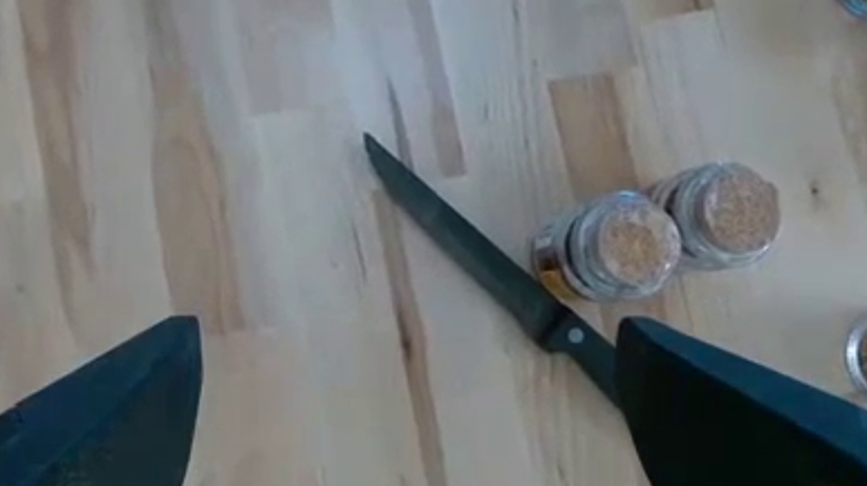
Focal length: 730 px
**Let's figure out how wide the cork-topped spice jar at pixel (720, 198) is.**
Somewhere near 37mm.

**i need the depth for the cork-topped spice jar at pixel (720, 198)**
It's roughly 257mm from the lens.

